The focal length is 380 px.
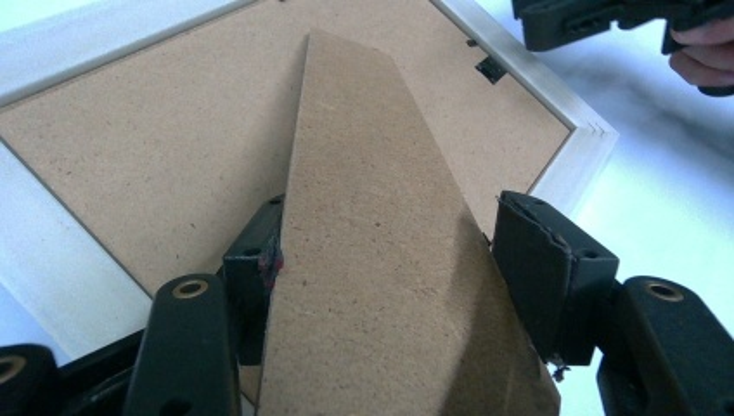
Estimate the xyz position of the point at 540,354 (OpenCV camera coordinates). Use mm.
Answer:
(36, 30, 77)

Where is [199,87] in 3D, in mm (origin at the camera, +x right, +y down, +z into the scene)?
(-72, -52, 162)

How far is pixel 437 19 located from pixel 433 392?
0.249m

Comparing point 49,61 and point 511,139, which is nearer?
point 49,61

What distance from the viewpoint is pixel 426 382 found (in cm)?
6.6

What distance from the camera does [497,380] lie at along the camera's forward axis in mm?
70

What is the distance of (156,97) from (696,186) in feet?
1.031

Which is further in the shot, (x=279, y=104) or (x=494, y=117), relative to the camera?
(x=494, y=117)

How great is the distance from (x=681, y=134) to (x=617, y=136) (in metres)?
0.060

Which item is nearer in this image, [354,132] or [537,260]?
[537,260]

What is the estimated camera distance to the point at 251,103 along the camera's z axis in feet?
0.550

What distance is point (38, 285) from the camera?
0.128 metres

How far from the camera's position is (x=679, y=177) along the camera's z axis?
243 millimetres

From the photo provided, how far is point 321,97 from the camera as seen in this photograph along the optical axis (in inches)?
5.83

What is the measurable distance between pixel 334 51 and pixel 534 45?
0.348 feet

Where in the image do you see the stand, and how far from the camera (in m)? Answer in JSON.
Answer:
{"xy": [381, 174], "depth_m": 0.112}

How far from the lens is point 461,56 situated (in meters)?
0.243

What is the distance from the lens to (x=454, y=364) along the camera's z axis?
0.070m
